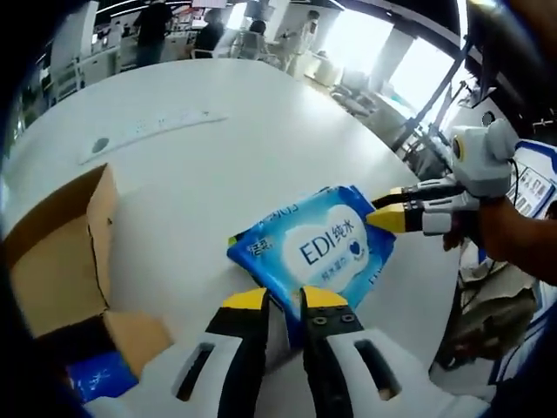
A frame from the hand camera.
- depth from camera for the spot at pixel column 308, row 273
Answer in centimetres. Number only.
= 14.3
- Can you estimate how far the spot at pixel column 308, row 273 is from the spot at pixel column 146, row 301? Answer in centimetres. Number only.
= 14.9
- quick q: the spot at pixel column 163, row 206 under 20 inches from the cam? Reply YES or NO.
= YES
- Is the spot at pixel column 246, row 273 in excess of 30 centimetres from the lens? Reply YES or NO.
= NO
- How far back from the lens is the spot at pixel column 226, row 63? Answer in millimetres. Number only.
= 569
